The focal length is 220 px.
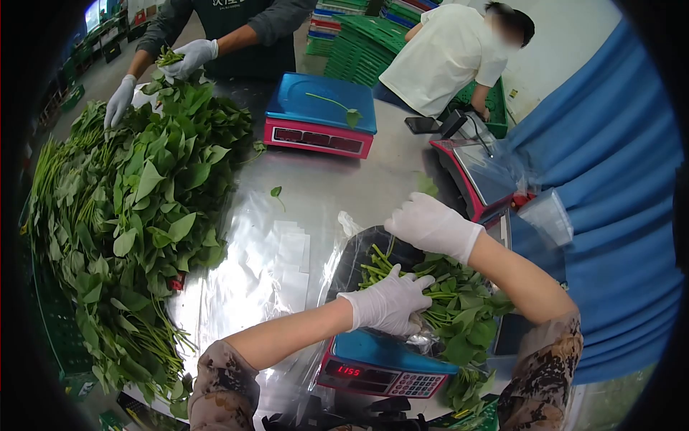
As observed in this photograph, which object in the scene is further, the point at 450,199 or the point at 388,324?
the point at 450,199

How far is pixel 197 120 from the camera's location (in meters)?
0.361

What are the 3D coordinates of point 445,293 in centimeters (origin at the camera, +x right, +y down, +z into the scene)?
(15.9, 13.3, 34.5)

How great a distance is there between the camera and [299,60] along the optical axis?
6.330 ft

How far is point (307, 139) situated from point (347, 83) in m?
0.235

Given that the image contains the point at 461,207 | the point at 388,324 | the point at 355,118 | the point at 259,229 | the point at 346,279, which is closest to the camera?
the point at 388,324

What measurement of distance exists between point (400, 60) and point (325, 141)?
0.492m

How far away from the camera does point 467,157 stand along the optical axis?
0.626m

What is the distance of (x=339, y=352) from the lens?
1.046 feet

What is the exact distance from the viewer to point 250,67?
2.056 ft

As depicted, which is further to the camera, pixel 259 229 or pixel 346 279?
pixel 259 229

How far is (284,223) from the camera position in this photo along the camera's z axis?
19.21 inches

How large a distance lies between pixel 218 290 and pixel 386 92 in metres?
0.908

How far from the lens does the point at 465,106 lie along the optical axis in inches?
42.96

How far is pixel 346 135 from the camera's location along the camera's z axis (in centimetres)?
55.0

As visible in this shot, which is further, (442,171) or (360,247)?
(442,171)

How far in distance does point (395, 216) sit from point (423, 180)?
0.086 m

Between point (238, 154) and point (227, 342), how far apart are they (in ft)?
1.504

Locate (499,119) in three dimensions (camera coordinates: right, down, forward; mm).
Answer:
(919, -616, 1077)

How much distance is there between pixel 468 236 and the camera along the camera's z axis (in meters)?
0.245

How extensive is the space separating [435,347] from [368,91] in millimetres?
686

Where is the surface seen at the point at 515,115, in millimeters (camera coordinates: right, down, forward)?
(941, -592, 935)

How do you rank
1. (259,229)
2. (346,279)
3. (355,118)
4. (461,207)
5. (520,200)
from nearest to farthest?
(346,279) → (259,229) → (355,118) → (461,207) → (520,200)
